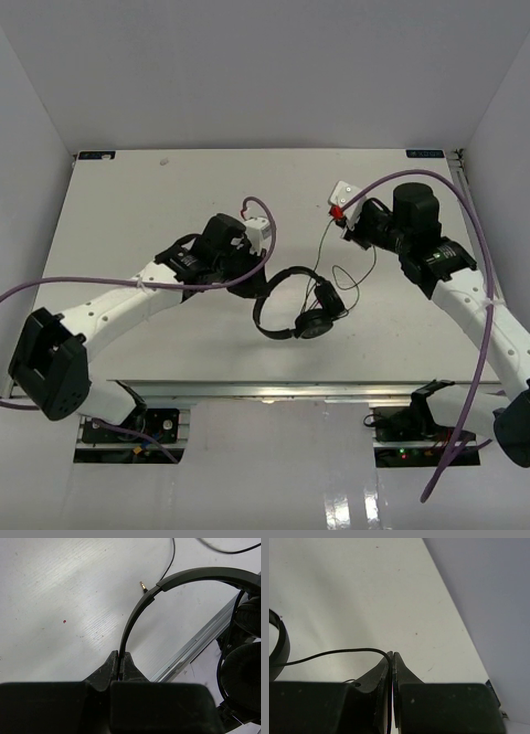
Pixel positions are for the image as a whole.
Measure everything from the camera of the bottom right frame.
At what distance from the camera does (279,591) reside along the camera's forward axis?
1.077 feet

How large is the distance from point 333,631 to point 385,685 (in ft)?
1.042

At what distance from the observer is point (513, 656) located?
504 mm

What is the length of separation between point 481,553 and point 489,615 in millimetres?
190

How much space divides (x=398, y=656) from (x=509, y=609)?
0.475 metres

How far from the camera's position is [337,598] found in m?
0.383

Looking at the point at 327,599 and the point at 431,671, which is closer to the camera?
the point at 327,599

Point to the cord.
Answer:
(334, 652)

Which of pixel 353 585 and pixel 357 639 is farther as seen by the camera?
pixel 353 585

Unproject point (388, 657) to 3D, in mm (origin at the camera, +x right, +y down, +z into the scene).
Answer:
(-9, 15, 129)

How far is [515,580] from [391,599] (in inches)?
13.35

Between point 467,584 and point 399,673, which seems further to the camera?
point 467,584

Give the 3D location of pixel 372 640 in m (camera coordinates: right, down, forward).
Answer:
(-0.068, 0.005, 0.400)

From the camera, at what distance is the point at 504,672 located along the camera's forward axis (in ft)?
1.806

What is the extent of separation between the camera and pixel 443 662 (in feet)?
1.606

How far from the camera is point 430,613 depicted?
1.671ft

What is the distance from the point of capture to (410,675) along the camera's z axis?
0.295 ft

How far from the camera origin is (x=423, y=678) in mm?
443
